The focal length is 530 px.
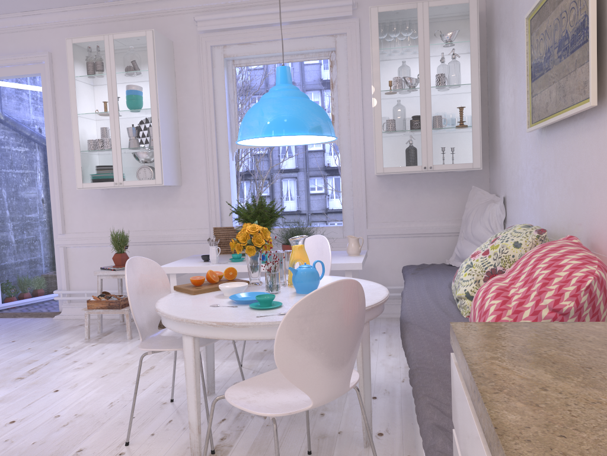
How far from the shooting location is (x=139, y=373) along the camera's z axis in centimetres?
243

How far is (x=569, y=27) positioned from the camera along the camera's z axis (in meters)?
2.17

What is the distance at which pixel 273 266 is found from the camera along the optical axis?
2645 mm

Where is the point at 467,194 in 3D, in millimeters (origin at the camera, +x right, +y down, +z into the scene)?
(1398, -285, 4469)

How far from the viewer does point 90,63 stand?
4.53 metres

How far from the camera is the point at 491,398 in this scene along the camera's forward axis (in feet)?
2.30

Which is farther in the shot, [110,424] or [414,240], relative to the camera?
[414,240]

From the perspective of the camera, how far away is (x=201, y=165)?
15.9 feet

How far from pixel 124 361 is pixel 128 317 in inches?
24.2

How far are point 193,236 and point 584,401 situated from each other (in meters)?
4.43

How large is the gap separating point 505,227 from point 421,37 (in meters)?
1.58

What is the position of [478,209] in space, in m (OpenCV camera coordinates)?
(1.38, -0.15, 4.15)

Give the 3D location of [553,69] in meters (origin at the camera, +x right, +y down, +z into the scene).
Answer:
(1.14, -0.73, 2.41)

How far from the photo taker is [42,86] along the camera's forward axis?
5.10 m

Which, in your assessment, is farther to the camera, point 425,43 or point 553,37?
point 425,43

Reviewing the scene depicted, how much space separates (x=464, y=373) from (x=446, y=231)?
3.75 metres

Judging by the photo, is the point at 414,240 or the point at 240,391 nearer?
the point at 240,391

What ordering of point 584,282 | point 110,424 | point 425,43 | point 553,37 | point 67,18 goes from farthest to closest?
point 67,18 > point 425,43 > point 110,424 > point 553,37 > point 584,282

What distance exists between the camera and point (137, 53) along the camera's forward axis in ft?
14.6

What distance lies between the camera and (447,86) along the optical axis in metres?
4.05

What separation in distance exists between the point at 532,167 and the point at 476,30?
1.46 m

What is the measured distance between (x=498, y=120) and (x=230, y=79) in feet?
7.86

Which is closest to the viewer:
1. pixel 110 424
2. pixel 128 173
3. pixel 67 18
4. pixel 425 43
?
pixel 110 424
